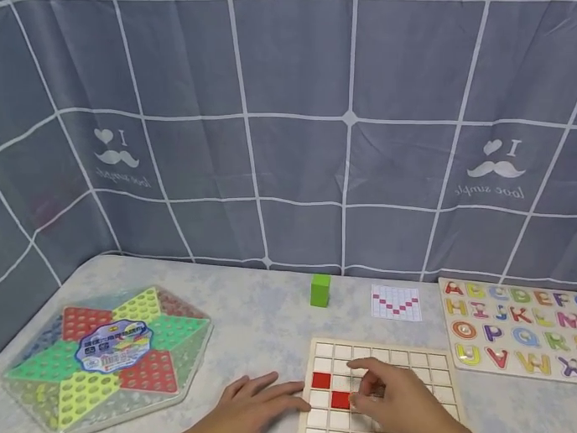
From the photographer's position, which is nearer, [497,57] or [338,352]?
[497,57]

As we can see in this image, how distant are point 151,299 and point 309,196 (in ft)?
1.100

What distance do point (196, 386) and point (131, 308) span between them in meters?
0.202

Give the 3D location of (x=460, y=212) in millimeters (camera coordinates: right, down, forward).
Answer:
(293, -7, 657)

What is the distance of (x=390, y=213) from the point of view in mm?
658

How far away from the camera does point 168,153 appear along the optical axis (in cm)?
64.5

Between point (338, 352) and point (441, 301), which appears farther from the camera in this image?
point (441, 301)

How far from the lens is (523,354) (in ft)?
1.939

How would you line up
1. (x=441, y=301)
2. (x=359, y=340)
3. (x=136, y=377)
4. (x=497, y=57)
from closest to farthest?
(x=497, y=57) < (x=136, y=377) < (x=359, y=340) < (x=441, y=301)

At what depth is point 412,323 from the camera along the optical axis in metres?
0.658

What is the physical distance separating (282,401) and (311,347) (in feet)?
0.402

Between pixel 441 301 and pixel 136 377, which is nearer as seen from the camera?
pixel 136 377

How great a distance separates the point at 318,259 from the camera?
76.3 cm

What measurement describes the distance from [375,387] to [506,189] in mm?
399

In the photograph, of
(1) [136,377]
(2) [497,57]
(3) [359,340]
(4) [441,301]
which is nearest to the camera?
(2) [497,57]

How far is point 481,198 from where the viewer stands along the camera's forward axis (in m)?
0.643

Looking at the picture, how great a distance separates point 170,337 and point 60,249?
28.0cm

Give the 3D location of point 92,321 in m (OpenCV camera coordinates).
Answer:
(-0.314, 0.189, 0.655)

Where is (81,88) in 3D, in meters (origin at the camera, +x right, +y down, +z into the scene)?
(-0.311, -0.214, 0.635)

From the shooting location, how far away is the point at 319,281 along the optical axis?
67.2cm

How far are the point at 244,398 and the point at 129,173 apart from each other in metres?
0.451

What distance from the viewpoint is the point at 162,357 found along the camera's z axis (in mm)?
591

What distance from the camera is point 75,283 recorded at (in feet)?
2.466
